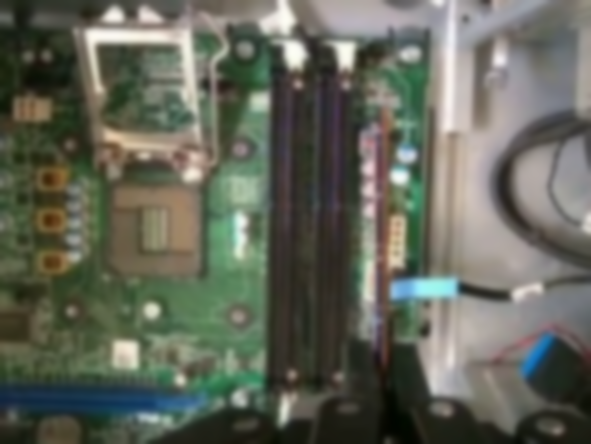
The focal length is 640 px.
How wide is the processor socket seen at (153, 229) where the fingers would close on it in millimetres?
40 mm
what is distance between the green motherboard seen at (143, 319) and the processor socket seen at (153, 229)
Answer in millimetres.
42 mm
